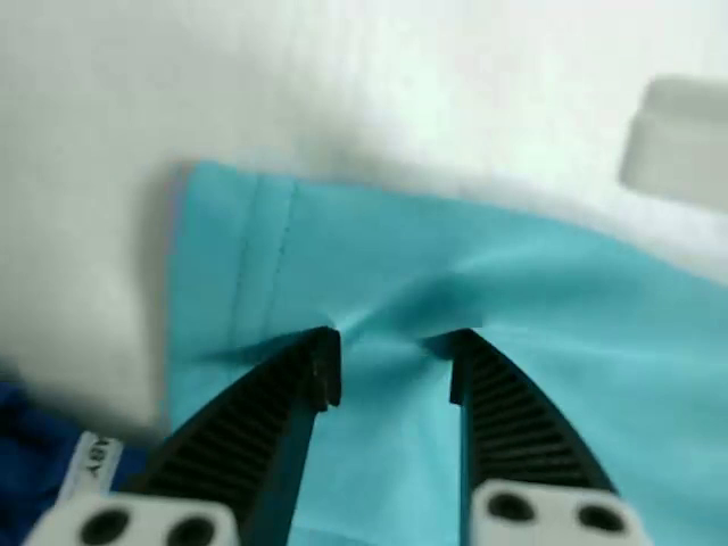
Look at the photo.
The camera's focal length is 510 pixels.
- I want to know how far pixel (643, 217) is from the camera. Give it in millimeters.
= 117
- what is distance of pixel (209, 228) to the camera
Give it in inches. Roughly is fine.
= 5
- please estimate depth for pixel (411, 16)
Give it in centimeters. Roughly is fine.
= 10
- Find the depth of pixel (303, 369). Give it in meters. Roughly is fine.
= 0.12
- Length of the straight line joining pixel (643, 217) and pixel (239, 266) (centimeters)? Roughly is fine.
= 9
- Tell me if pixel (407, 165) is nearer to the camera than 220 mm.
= Yes.
